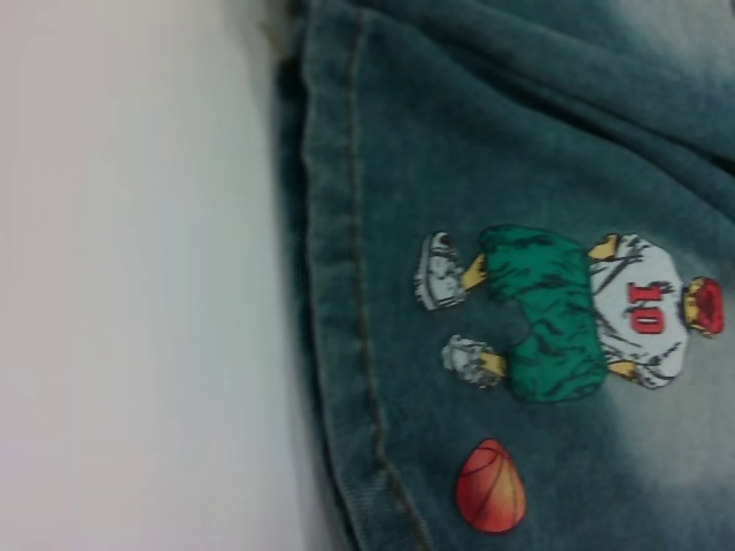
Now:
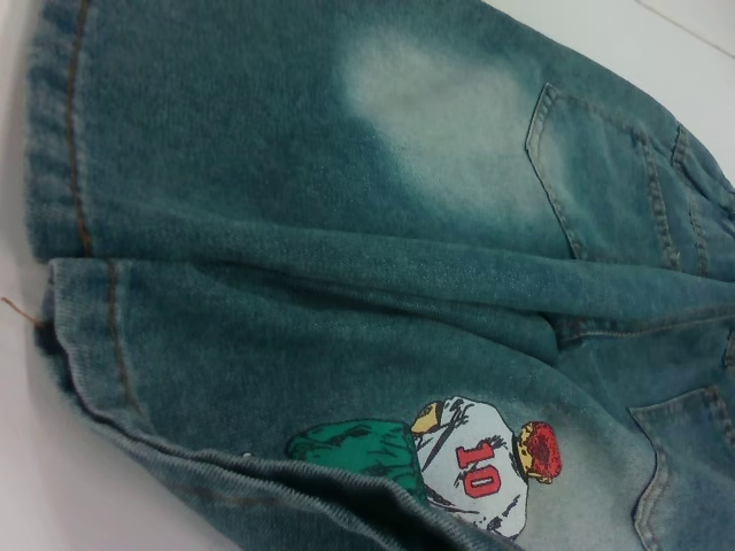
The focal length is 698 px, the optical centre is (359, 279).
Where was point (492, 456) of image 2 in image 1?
[659, 299]
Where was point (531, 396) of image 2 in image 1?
[707, 250]
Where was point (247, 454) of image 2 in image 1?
[443, 233]
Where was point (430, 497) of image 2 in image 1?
[598, 321]
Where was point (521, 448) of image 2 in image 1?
[689, 299]
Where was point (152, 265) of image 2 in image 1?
[388, 23]
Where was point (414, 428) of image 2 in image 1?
[591, 253]
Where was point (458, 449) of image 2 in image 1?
[630, 284]
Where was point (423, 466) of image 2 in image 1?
[595, 290]
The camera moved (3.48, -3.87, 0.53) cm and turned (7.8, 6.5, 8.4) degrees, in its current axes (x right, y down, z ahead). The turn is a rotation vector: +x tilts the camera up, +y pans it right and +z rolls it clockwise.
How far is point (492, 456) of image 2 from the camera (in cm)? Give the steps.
In image 1: (659, 299)
Lens distortion: small
Corrected for the turn = (659, 299) rotated by (-7.8, -6.5, -8.4) degrees = (578, 355)
Parallax in y = 355 - 456 = -101 px
Pixels from centre = 355 - 279 = 76 px
Depth = (focal length * move down - pixels from centre * move ahead) / parallax = (698 * (-3.87) - 76 * 0.53) / (-101) = (-2701.26 - 40.28) / (-101) = -2741.54 / (-101) = 27.1 cm
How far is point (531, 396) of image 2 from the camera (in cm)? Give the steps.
In image 1: (707, 250)
Lens distortion: small
Corrected for the turn = (707, 250) rotated by (-7.8, -6.5, -8.4) degrees = (612, 302)
Parallax in y = 302 - 396 = -94 px
Pixels from centre = 302 - 279 = 23 px
Depth = (focal length * move down - pixels from centre * move ahead) / parallax = (698 * (-3.87) - 23 * 0.53) / (-94) = (-2701.26 - 12.19) / (-94) = -2713.45 / (-94) = 28.9 cm
